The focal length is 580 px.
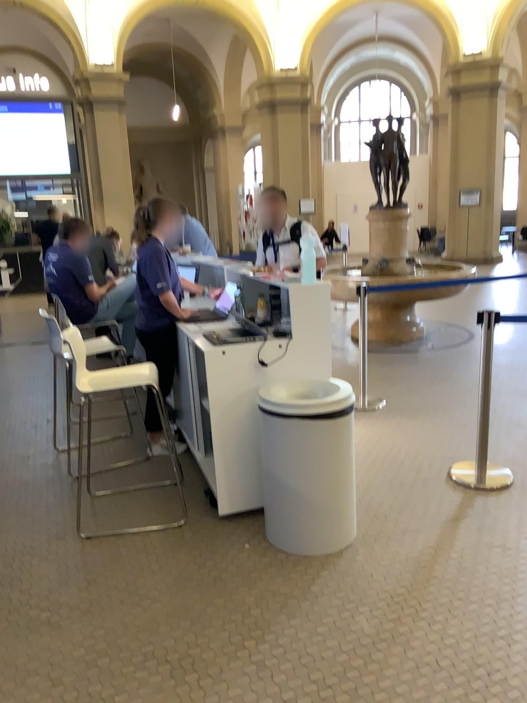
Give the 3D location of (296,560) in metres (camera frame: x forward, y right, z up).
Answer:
(2.63, 0.14, -0.95)

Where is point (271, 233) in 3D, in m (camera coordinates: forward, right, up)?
(4.14, 0.05, 0.82)

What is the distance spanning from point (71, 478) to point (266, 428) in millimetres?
1577

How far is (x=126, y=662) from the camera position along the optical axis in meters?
2.06

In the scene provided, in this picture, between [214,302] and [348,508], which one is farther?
[214,302]

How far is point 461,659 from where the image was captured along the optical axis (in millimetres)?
2021

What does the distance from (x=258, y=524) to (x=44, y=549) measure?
1043mm

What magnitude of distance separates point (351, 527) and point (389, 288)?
8.07 feet

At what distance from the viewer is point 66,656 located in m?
2.10

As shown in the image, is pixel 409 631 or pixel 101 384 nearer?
pixel 409 631

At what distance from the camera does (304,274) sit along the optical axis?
3.03m

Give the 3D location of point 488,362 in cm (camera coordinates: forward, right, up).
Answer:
(316, 121, -7)

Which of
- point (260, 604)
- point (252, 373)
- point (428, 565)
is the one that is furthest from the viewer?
point (252, 373)

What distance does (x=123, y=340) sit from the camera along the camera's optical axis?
14.5 ft

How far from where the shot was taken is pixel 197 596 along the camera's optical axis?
95.0 inches

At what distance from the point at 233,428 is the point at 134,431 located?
4.95 ft

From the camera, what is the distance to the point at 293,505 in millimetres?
2617

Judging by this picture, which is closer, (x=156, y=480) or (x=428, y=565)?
(x=428, y=565)

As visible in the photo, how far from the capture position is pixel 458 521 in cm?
286

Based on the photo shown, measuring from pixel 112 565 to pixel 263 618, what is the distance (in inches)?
31.3

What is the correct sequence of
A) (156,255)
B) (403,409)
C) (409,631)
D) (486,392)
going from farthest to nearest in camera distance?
(403,409), (156,255), (486,392), (409,631)

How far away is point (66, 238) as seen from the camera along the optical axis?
4430 mm

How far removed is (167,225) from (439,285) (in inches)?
94.2
